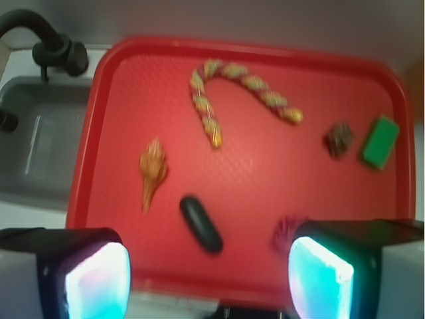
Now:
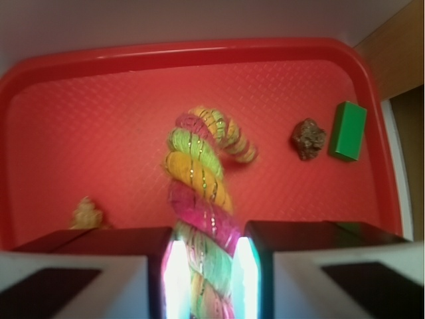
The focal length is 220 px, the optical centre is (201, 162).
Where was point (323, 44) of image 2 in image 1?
[371, 66]
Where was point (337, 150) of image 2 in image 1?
[365, 156]
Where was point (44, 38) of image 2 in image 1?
[155, 23]
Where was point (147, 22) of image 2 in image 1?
[231, 25]
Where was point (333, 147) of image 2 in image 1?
[361, 153]
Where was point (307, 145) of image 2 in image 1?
[338, 144]
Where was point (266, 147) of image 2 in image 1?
[302, 139]
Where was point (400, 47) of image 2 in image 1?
out of view
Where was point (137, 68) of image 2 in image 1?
[215, 58]
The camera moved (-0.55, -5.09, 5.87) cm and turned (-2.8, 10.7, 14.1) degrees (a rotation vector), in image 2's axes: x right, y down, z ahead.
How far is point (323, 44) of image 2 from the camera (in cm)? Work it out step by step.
Same point in image 1: (371, 66)
Lens distortion: too large to triangulate
Estimated depth ≈ 23.5 cm
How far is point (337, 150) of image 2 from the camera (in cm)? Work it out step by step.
Same point in image 1: (365, 156)
Lens distortion: too large to triangulate
Estimated depth ≈ 22.4 cm
